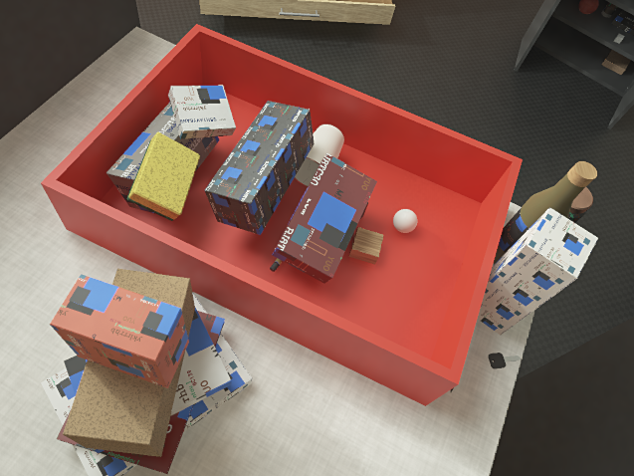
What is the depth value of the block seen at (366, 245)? 79.0 centimeters.
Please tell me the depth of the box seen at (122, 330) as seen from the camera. 44.6 centimeters.
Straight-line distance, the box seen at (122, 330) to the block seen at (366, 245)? 43.4 centimeters.
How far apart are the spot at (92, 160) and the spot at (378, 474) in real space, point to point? 59.5 centimeters.
